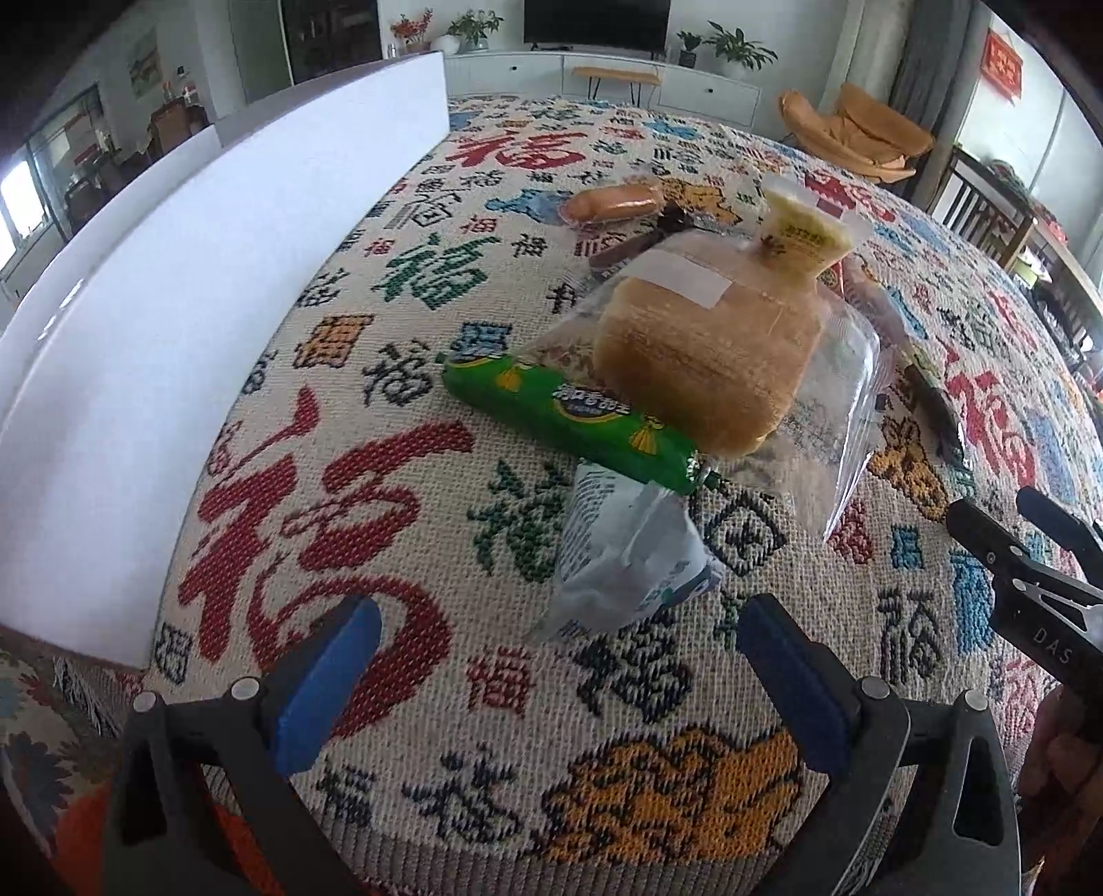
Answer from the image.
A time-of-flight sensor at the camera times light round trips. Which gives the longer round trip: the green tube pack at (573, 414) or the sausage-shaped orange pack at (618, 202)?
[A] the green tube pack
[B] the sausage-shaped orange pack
B
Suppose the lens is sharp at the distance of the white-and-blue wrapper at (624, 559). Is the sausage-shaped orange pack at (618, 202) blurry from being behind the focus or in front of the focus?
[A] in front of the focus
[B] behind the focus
B
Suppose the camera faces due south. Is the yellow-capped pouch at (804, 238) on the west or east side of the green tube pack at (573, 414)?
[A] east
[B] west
B
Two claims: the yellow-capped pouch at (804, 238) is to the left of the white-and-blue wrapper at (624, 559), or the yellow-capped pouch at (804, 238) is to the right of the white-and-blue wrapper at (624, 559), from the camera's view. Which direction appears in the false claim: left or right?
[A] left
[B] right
A
